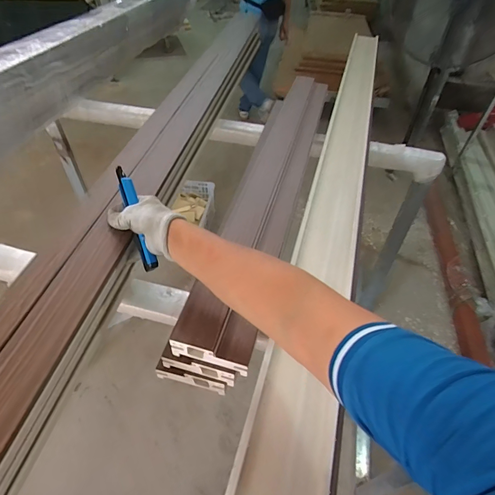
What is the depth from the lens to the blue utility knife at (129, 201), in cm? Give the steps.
Opposite edges: (119, 165), (152, 270)
Real span parallel to the image plane ≈ 16.1 cm
Apparent span = √((152 − 119)² + (270 − 165)²) = 110 px
Focal length ≈ 330 px
Distance = focal length × real span / apparent span = 330 × 16.1 / 110 = 48.3 cm
